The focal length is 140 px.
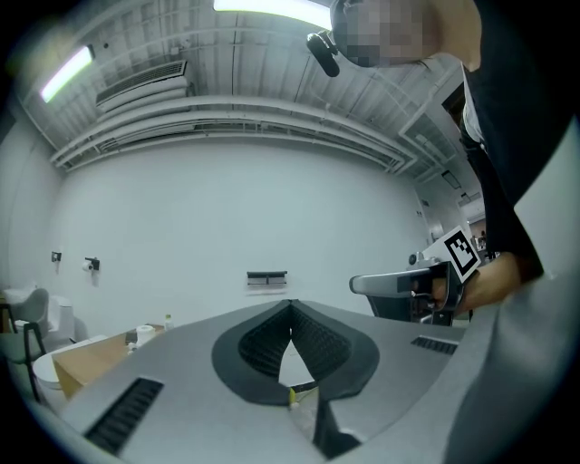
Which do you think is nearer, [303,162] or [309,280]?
[309,280]

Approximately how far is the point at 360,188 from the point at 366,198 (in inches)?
5.99

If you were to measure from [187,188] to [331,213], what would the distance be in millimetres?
1425

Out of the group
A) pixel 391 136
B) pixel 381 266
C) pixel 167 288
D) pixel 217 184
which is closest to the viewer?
pixel 167 288

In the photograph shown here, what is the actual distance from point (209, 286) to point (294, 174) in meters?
1.315

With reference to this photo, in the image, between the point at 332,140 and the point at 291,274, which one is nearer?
the point at 291,274

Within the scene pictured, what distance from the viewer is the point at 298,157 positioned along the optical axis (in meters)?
1.499

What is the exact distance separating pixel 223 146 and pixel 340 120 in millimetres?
1335

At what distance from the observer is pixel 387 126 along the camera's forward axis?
1418mm

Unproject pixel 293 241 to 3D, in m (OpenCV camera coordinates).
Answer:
(0.039, 0.076, 1.151)

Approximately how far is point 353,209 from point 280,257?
0.980 metres

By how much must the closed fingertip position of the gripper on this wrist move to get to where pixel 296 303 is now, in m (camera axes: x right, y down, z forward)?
(-0.001, 0.004, -0.007)

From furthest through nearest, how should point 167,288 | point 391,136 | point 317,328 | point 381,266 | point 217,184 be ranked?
1. point 391,136
2. point 381,266
3. point 217,184
4. point 167,288
5. point 317,328

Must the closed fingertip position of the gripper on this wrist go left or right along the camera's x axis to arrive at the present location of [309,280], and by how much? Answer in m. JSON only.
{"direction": "right", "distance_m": 0.163}

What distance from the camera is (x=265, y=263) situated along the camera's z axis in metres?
1.043

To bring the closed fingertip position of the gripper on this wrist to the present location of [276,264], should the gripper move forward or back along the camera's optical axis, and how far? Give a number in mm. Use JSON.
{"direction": "forward", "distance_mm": 952}

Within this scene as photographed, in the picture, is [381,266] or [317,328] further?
[381,266]

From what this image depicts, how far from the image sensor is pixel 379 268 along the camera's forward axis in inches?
50.07

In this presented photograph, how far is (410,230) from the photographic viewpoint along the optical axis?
5.301 ft

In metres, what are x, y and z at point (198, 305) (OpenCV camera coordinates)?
(-0.658, 0.540, 0.827)

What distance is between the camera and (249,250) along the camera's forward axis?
1047 mm

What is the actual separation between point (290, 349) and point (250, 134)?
210.9 centimetres

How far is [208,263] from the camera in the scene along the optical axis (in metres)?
0.943

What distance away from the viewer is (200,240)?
0.978 metres

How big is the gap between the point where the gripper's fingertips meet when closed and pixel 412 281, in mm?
141

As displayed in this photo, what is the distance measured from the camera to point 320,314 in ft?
0.270

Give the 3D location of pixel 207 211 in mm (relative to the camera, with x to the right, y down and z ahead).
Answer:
(-695, -179, 1059)
